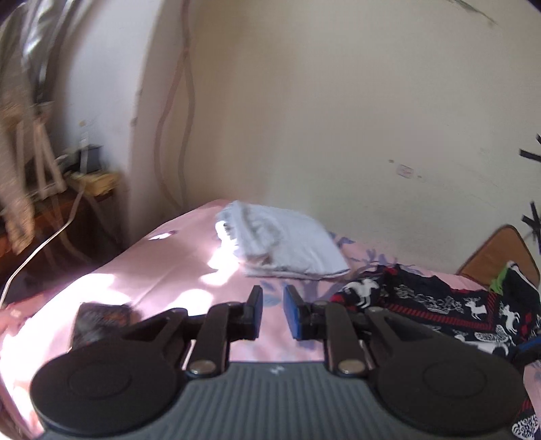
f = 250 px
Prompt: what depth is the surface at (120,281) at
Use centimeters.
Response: Roughly 29.1 centimeters.

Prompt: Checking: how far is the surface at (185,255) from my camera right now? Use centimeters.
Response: 38.5 centimeters or so.

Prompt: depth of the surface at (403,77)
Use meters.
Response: 0.420 meters, roughly.

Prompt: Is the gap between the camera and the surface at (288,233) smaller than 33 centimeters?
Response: Nope

